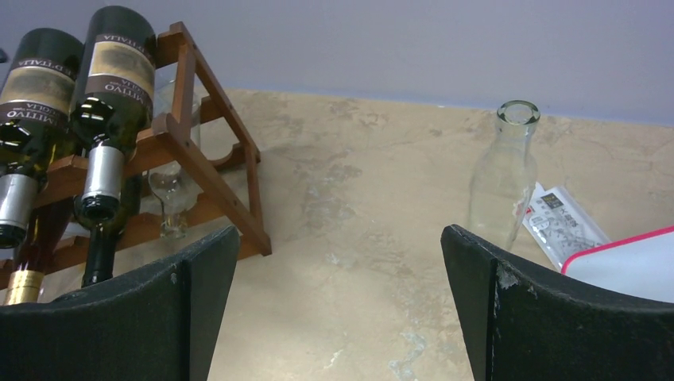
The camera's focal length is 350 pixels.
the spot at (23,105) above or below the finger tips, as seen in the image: above
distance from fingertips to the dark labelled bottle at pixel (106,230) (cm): 40
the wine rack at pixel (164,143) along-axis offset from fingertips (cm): 17
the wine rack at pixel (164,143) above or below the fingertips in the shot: above
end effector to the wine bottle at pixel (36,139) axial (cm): 18
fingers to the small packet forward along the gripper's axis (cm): 16
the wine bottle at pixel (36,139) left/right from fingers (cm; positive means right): -31
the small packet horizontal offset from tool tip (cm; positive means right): +30
